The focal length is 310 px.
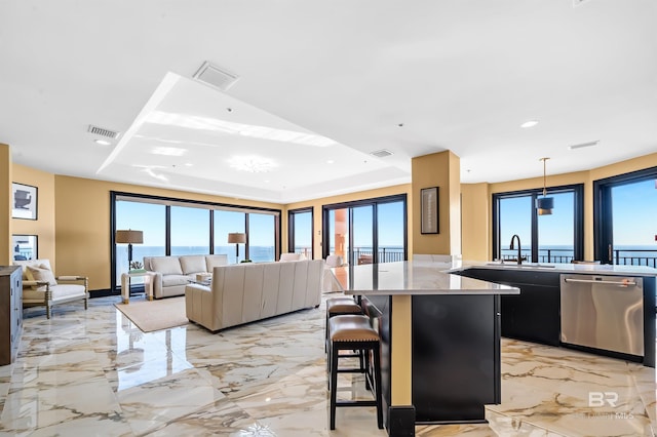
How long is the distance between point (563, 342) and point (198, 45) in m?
4.46

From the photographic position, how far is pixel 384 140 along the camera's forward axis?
4.14m

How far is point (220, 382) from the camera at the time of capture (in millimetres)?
2662

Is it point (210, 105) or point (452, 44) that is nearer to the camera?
point (452, 44)

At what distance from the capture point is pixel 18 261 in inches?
205

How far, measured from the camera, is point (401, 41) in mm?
2096

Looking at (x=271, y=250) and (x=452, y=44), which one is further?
(x=271, y=250)

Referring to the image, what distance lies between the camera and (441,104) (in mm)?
3059

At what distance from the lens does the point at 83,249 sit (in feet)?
21.3

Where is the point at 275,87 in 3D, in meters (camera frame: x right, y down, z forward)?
(-0.45, -1.12, 2.69)

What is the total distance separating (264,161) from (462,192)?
4646 mm

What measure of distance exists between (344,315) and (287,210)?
8.42 m

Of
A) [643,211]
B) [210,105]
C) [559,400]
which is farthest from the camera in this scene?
[643,211]

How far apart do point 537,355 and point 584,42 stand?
9.48ft

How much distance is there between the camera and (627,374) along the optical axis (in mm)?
2820

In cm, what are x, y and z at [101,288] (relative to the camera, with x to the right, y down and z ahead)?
(-484, 150, 669)

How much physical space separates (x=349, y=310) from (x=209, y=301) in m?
2.14

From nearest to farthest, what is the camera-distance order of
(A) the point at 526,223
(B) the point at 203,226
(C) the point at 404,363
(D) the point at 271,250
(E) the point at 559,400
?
(C) the point at 404,363, (E) the point at 559,400, (A) the point at 526,223, (B) the point at 203,226, (D) the point at 271,250

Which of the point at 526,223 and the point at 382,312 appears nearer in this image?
the point at 382,312

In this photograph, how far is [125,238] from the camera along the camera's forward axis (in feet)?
20.6

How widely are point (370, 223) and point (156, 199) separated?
213 inches

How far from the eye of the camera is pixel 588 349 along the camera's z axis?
3.31 m

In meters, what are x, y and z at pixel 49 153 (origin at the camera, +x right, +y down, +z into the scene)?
(-4.17, -0.97, 4.70)
